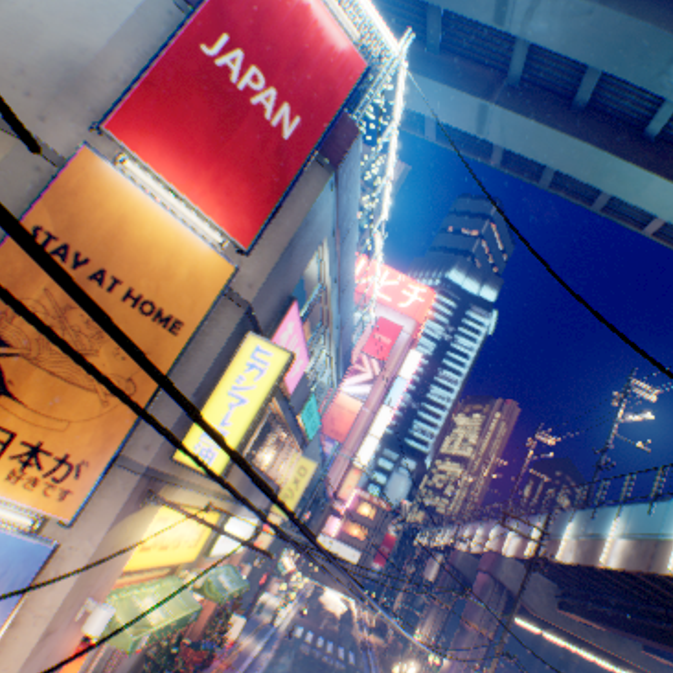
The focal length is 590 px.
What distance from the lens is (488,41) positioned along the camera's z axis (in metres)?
22.3

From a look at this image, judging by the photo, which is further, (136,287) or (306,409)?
(306,409)

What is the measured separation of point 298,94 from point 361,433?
50.4 m

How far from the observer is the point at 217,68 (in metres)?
9.32

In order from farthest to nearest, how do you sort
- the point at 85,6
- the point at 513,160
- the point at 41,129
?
the point at 513,160 → the point at 85,6 → the point at 41,129

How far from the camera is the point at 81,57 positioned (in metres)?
8.53

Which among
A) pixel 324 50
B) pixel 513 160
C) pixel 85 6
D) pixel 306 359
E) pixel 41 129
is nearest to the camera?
pixel 41 129

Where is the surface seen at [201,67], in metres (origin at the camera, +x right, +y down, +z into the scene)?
(-1.89, -3.95, 9.17)

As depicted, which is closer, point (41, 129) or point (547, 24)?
point (41, 129)

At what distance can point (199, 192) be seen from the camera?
9306 millimetres

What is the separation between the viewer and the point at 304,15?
10.1 meters

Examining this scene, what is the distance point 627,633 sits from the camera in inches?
967

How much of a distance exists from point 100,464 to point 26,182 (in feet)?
12.5

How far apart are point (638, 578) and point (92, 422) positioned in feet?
67.0

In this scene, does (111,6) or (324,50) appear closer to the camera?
(111,6)

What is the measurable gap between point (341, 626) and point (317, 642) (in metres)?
12.2

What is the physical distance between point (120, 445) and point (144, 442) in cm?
45

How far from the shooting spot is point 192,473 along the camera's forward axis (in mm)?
11681

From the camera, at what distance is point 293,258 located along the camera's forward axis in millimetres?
11200

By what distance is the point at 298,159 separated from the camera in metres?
10.3

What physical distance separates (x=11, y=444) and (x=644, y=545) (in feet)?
61.4

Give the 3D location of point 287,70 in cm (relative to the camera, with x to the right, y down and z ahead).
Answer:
(-71, -436, 1003)

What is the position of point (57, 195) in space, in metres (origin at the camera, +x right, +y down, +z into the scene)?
(-3.45, -1.78, 8.21)
